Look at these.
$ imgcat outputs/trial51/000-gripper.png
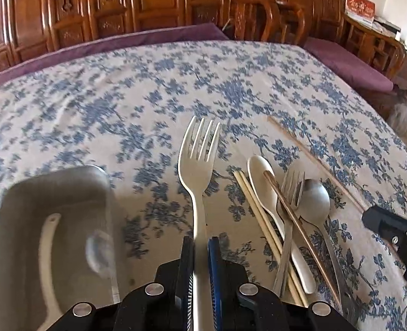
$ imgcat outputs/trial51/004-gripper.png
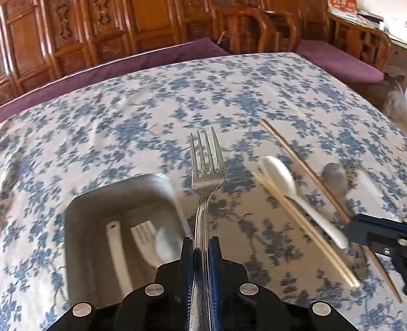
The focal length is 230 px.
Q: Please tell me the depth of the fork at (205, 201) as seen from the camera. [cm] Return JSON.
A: {"answer_cm": 15.3}
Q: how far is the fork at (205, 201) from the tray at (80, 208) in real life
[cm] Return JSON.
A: {"answer_cm": 16.1}
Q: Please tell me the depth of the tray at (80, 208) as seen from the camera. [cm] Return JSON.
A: {"answer_cm": 23.2}
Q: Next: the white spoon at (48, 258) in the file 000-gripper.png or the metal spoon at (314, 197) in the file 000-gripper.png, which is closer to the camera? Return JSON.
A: {"answer": "white spoon"}
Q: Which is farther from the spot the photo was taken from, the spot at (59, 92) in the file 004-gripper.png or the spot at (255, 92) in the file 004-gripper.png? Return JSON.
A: {"answer": "spot at (59, 92) in the file 004-gripper.png"}
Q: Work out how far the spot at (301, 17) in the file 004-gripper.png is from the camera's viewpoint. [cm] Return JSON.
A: {"answer_cm": 119.8}
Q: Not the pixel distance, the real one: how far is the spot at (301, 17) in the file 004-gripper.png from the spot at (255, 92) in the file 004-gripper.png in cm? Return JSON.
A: {"answer_cm": 119.4}
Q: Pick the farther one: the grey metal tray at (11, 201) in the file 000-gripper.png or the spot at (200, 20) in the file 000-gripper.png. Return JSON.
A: {"answer": "spot at (200, 20) in the file 000-gripper.png"}
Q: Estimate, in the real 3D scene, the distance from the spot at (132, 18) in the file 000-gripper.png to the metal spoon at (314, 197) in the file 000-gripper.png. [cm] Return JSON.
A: {"answer_cm": 118.4}
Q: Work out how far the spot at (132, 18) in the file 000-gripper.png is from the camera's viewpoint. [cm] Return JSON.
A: {"answer_cm": 98.0}
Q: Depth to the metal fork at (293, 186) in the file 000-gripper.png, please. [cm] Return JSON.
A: {"answer_cm": 25.8}
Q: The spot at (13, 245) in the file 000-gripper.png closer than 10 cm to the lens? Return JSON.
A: {"answer": false}
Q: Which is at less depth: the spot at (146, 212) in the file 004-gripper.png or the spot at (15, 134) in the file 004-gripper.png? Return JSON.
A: {"answer": "spot at (146, 212) in the file 004-gripper.png"}
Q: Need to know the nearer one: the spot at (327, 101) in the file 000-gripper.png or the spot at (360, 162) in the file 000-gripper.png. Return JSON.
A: {"answer": "spot at (360, 162) in the file 000-gripper.png"}
